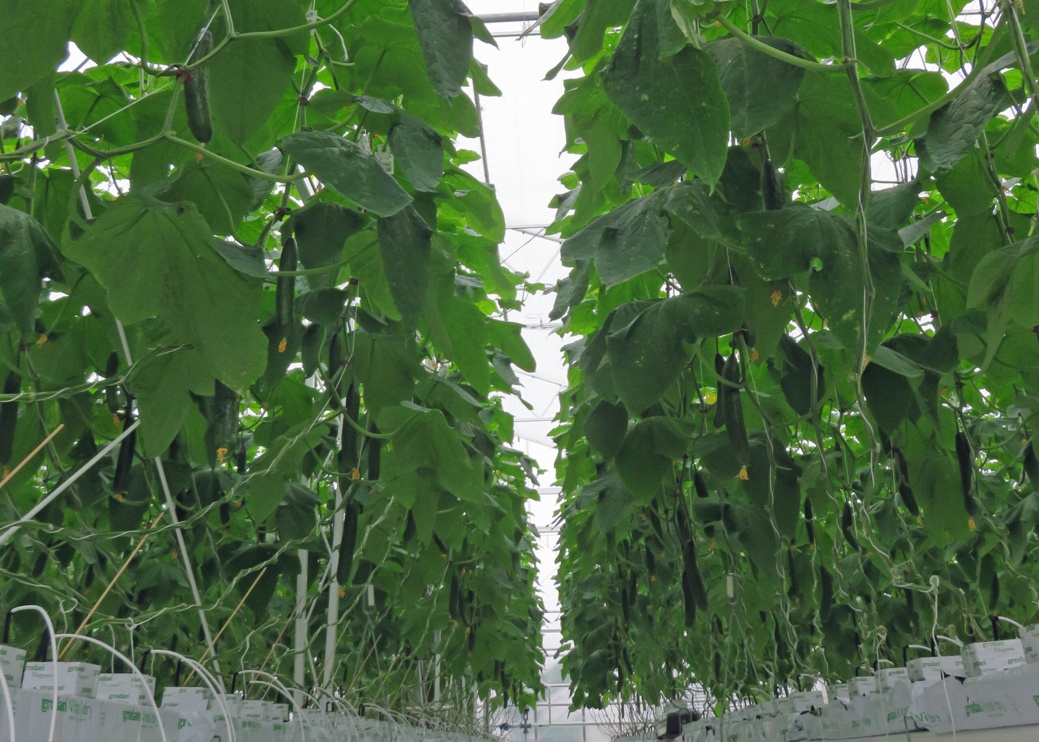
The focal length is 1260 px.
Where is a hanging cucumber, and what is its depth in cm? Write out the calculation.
Location: (199, 91)
Edge pixels: (199, 140), (203, 31)
Size in pixels = √((203 - 199)² + (140 - 31)²) = 109 px
True size ≈ 17.2 cm
Depth = focal length · true size / size in pixels = 1260 · 17.2 / 109 = 198.8 cm
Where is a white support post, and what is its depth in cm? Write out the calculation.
Location: (135, 423)
Edge pixels: (56, 91), (223, 689)
Size in pixels = √((223 - 56)² + (689 - 91)²) = 621 px
True size ≈ 113.1 cm
Depth = focal length · true size / size in pixels = 1260 · 113.1 / 621 = 229.5 cm
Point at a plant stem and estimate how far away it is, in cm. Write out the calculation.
Location: (233, 163)
Edge pixels: (161, 136), (301, 179)
Size in pixels = √((301 - 161)² + (179 - 136)²) = 146 px
True size ≈ 22.7 cm
Depth = focal length · true size / size in pixels = 1260 · 22.7 / 146 = 195.9 cm
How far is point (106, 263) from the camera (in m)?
2.077
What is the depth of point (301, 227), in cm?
227.6
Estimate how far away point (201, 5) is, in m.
2.072
